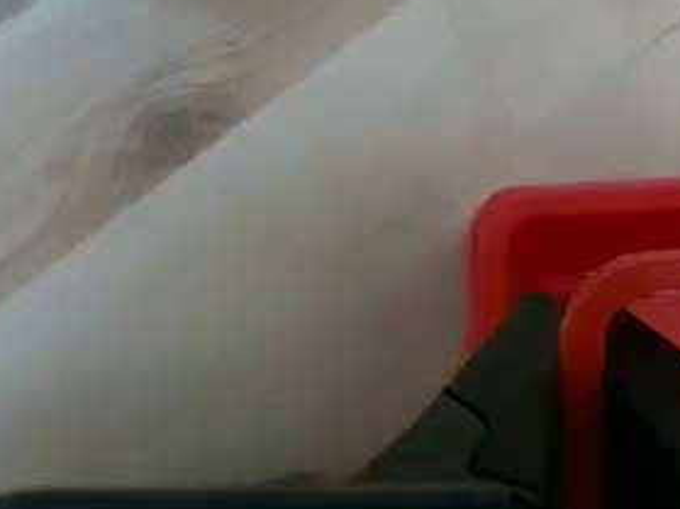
Measured from the camera, pixel x=130, y=442 is 7.4 inches away.
Measured from the camera, pixel x=332, y=439 is 7.5 inches away.
Measured from the camera, pixel x=227, y=198 is 7.1 inches away.
Measured from the camera, pixel x=505, y=149 is 7.2 inches away.
Measured from the camera, pixel x=554, y=164 is 7.3 inches away.
Measured from the camera, pixel x=232, y=132 is 7.0 inches away.
The distance between the lens and pixel x=286, y=135 is 7.1 inches.
